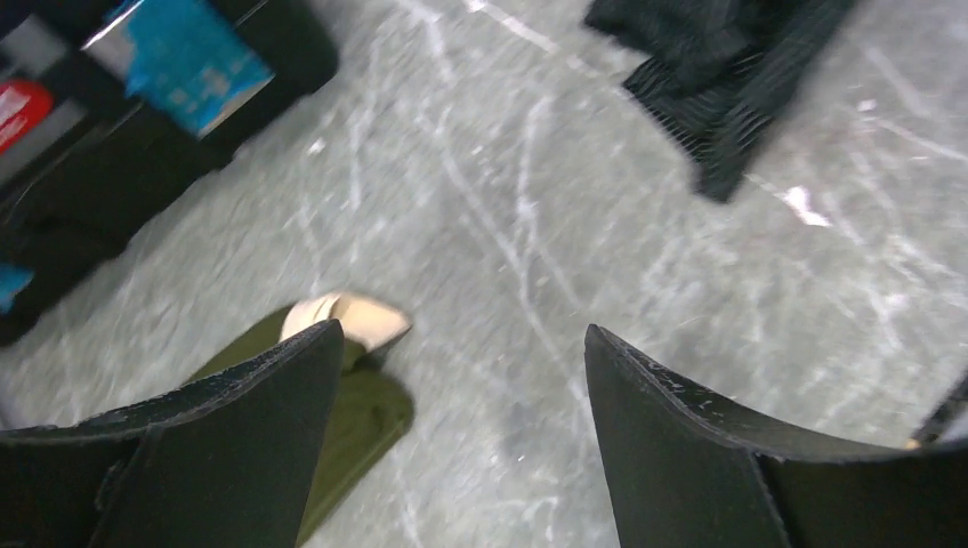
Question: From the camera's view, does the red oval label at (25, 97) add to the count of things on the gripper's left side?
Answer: Yes.

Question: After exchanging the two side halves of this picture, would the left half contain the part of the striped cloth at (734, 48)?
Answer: Yes.

